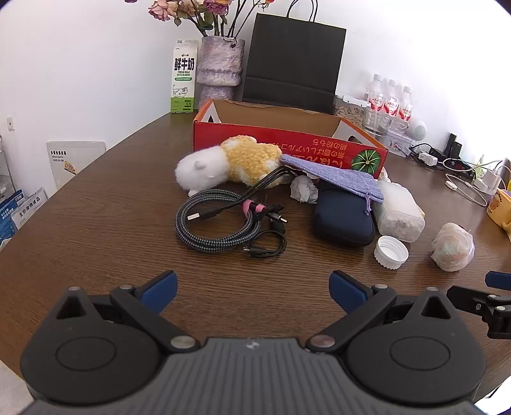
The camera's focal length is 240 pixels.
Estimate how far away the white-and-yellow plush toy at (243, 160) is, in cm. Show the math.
True size ≈ 12.8 cm
Opposite edges: (175, 171), (281, 155)
Size in the image = √((281 - 175)² + (171 - 155)²) = 107 px
Depth = focal length · true size / size in the image = 240 · 12.8 / 107 = 28.7 cm
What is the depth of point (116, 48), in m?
0.599
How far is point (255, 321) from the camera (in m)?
0.166
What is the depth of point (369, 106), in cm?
58.9
